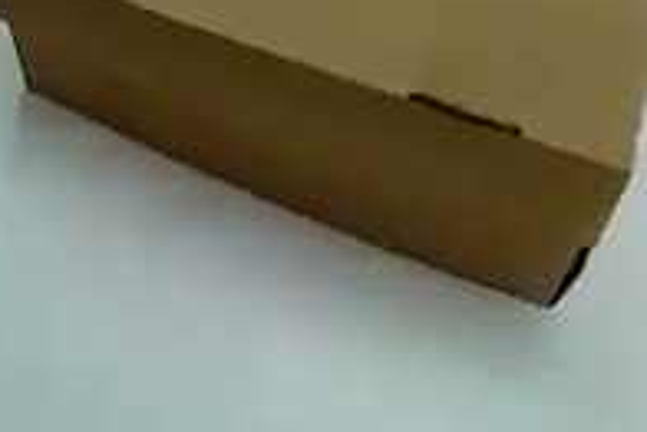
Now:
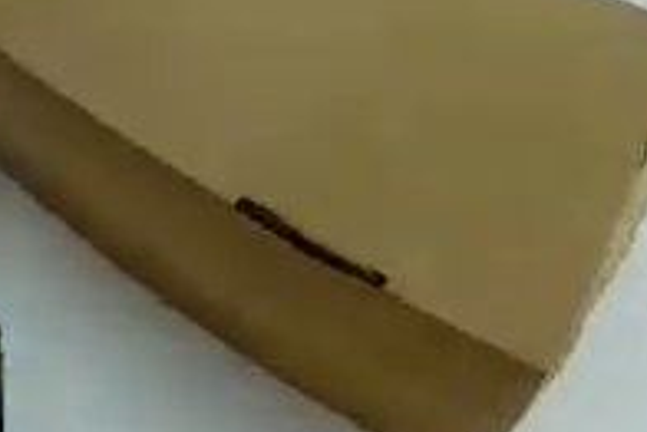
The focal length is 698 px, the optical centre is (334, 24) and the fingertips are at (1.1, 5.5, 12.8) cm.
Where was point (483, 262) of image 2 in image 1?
[570, 113]
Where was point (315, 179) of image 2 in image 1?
[448, 75]
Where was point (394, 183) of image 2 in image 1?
[500, 73]
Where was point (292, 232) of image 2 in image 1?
[450, 108]
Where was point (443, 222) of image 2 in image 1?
[535, 91]
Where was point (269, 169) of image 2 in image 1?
[413, 71]
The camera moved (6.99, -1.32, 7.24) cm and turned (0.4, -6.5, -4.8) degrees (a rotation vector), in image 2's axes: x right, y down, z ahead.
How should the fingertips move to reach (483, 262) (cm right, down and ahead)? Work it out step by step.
Same point in image 1: (570, 113)
Lens distortion: large, but it mostly cancels out here
Without the rotation = (570, 113) rotated by (-0.4, 6.5, 4.8) degrees = (653, 146)
Disparity in x = 653 - 483 = 170 px
Pixels from centre = 653 - 334 = 319 px
Depth = (focal length · move right - pixels from centre · move ahead) / disparity = (698 · 6.99 - 319 · 7.24) / 170 = (4879.02 - 2309.56) / 170 = 2569.46 / 170 = 15.1 cm
Right of the camera ≈ 3.4 cm
Down from the camera ≈ 5.5 cm
Offset = (right, down, depth) - fingertips = (3.4, 5.5, 15.1) - (1.1, 5.5, 12.8) = (2.3, 0.0, 2.3) cm
If I closed now, would that point be between the fingertips? no
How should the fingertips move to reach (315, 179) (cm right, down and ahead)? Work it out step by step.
Same point in image 1: (448, 75)
Lens distortion: small
Without the rotation = (448, 75) rotated by (-0.4, 6.5, 4.8) degrees = (526, 94)
Disparity in x = 526 - 315 = 211 px
Pixels from centre = 526 - 334 = 192 px
Depth = (focal length · move right - pixels from centre · move ahead) / disparity = (698 · 6.99 - 192 · 7.24) / 211 = (4879.02 - 1390.08) / 211 = 3488.94 / 211 = 16.5 cm
Right of the camera = (x - centre x) · depth / focal length = (315 - 334) · 16.5 / 698 = -0.4 cm
Down from the camera = (y - centre y) · depth / focal length = (179 - 24) · 16.5 / 698 = 3.7 cm
Offset = (right, down, depth) - fingertips = (-0.4, 3.7, 16.5) - (1.1, 5.5, 12.8) = (-1.5, -1.8, 3.7) cm
If I closed now, would that point be between the fingertips? no
